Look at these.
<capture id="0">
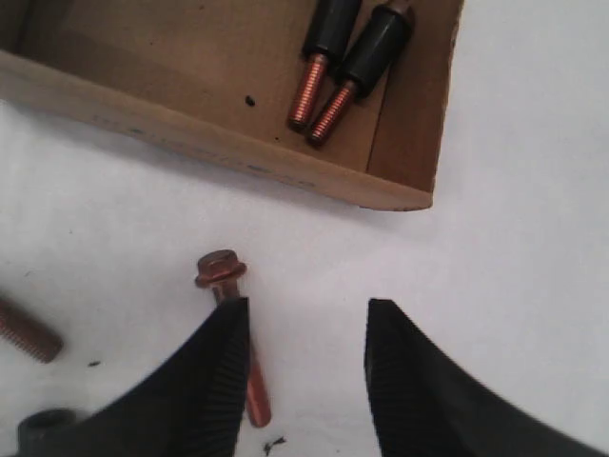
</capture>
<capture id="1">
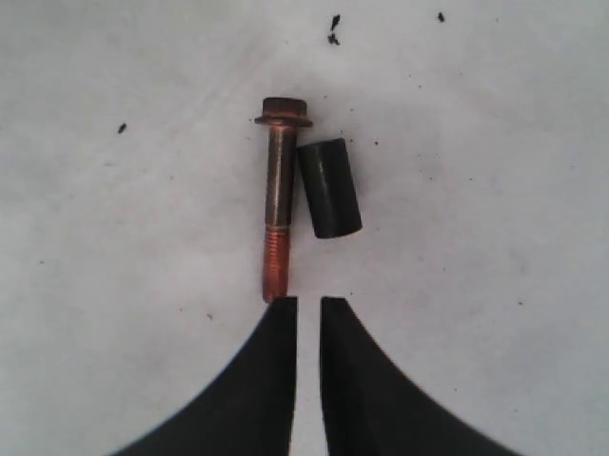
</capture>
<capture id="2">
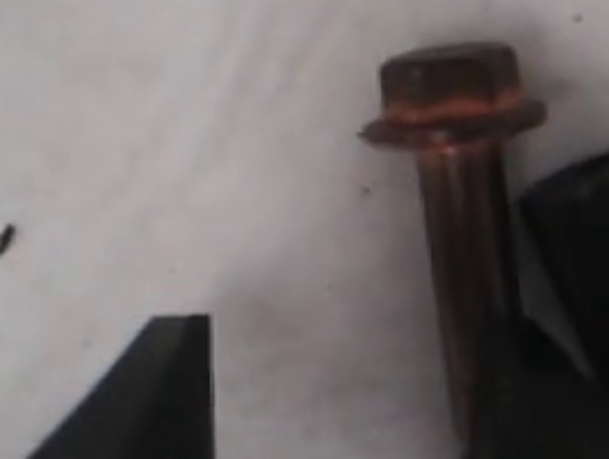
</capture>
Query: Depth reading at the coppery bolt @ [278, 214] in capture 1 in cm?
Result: 16.4
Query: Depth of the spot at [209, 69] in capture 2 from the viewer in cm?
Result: 13.4
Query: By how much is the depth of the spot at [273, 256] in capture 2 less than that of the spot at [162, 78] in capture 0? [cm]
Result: 4.4
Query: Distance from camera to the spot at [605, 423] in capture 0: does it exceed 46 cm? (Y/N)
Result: N
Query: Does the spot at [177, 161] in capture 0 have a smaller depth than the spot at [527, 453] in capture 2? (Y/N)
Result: N
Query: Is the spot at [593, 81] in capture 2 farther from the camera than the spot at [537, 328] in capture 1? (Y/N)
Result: N
